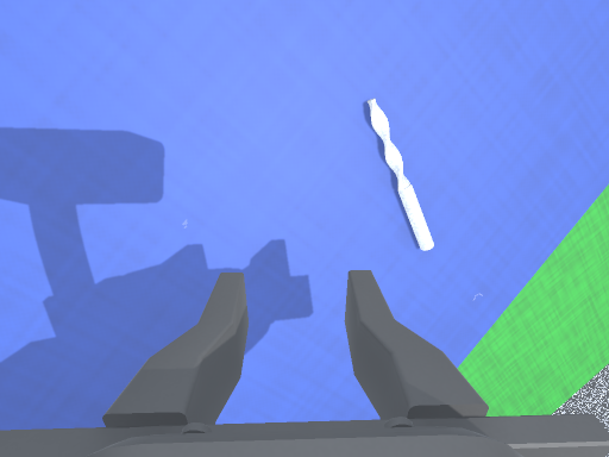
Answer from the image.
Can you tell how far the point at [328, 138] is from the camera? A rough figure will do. Approximately 16 centimeters.
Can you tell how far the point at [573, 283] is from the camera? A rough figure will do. Approximately 22 centimeters.
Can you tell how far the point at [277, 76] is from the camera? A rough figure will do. Approximately 15 centimeters.
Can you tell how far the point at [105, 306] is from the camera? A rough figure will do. Approximately 15 centimeters.
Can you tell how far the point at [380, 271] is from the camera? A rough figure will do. Approximately 18 centimeters.
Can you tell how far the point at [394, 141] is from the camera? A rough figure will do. Approximately 17 centimeters.
